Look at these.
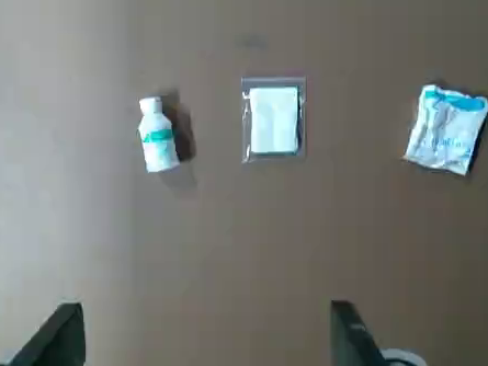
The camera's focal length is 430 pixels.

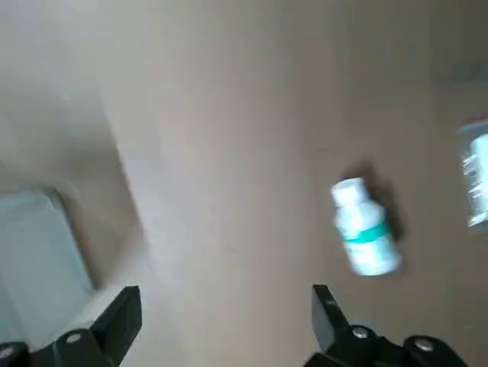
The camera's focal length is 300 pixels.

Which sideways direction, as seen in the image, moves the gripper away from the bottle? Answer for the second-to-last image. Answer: Right.
